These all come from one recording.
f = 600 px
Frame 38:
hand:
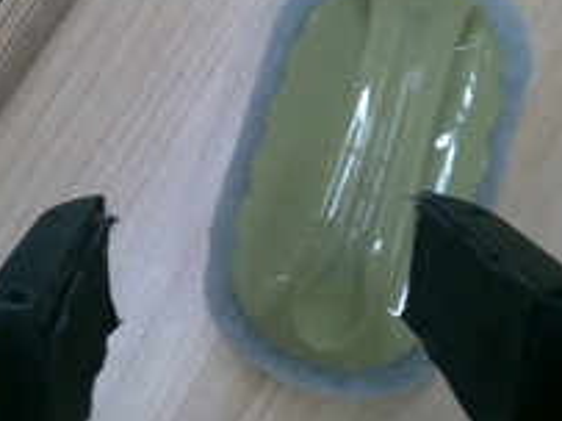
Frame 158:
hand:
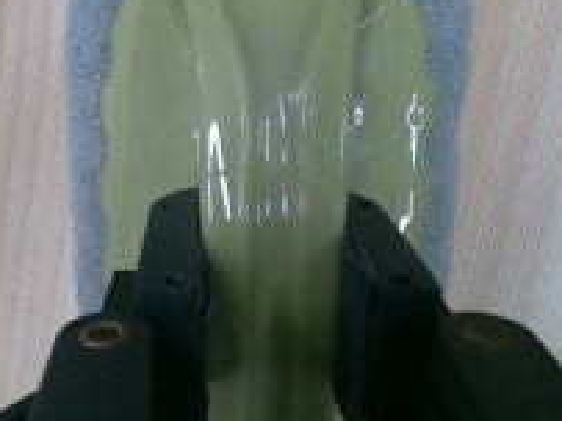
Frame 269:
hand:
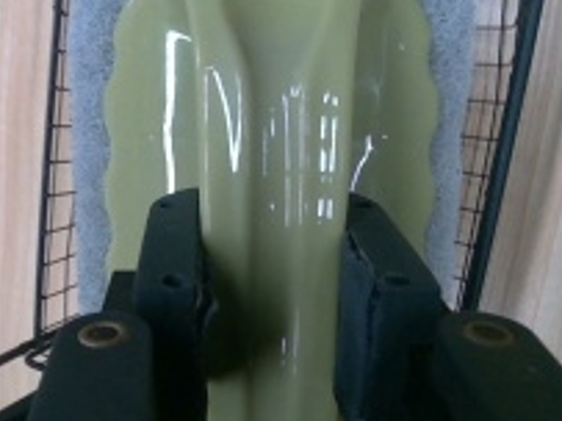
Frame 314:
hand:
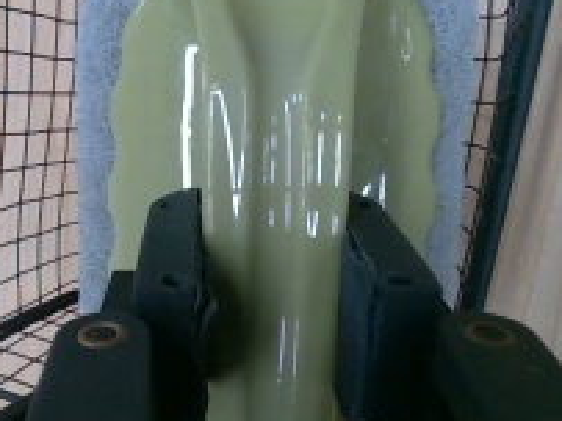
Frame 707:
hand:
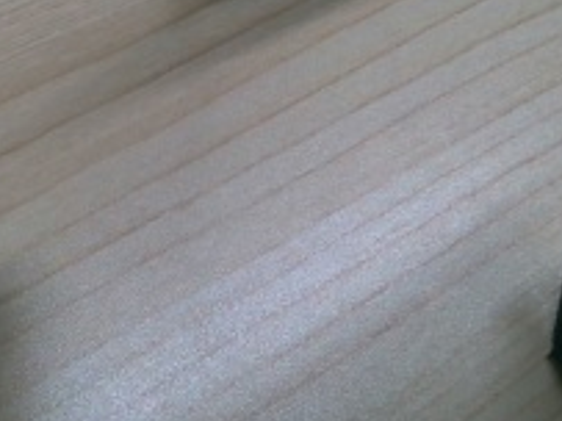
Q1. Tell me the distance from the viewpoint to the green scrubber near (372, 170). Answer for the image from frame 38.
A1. 17.2 centimetres

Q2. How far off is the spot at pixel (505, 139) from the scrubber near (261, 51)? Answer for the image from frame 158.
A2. 14.5 centimetres

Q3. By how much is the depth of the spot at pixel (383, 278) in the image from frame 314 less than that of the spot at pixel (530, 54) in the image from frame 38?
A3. 12.8 centimetres

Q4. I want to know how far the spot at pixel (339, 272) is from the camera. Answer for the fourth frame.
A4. 9.0 centimetres

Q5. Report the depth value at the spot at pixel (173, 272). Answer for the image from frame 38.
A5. 19.7 centimetres

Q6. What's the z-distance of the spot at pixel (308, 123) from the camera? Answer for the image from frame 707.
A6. 11.7 centimetres

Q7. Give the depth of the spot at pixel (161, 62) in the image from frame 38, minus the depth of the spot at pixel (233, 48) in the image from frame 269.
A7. 12.3 centimetres

